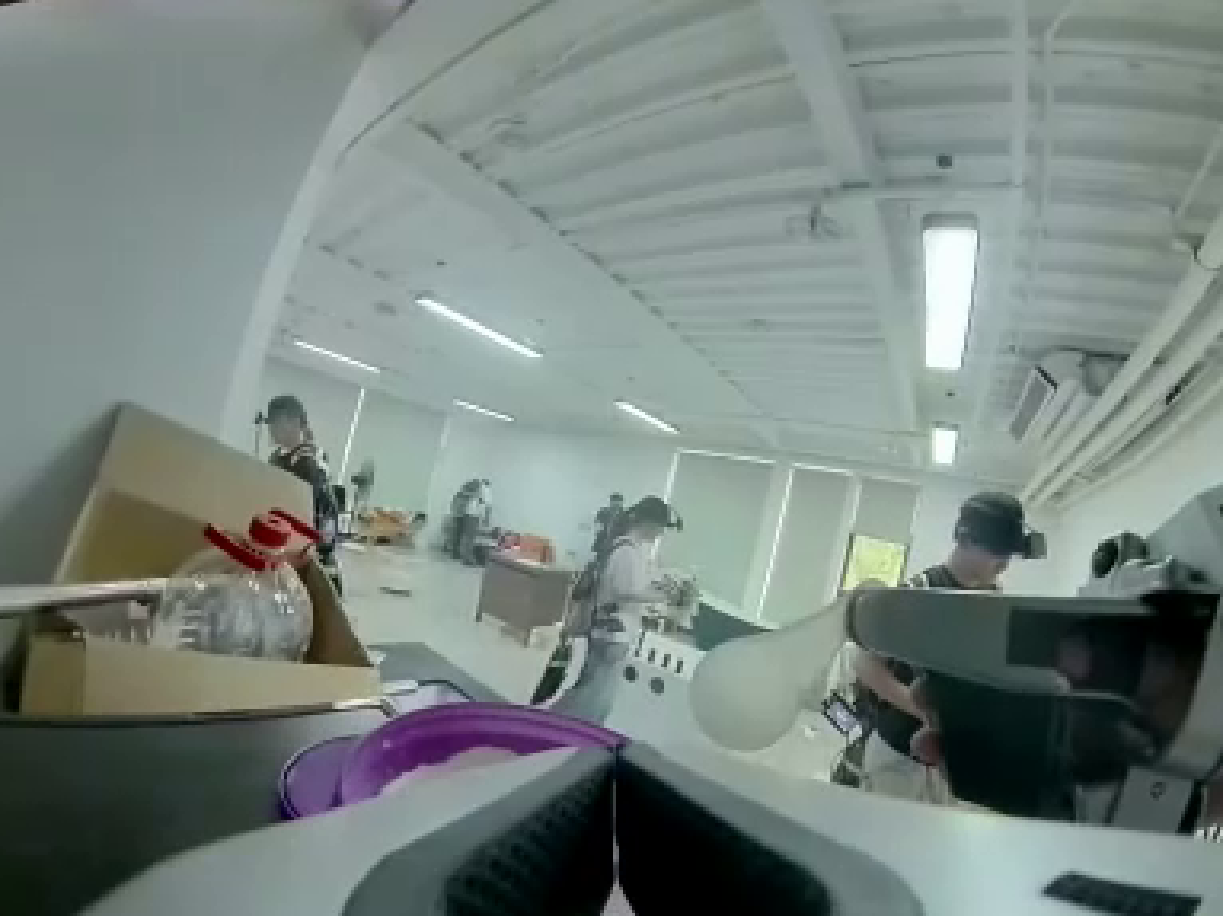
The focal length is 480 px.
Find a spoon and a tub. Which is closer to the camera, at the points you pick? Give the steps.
Spoon: pixel (764, 678), depth ~ 19.2 cm
Tub: pixel (429, 748), depth ~ 23.0 cm
Compare the depths: 19.2 < 23.0
Answer: spoon
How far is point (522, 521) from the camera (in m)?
4.989
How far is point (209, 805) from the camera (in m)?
0.269
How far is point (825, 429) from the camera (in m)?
4.582
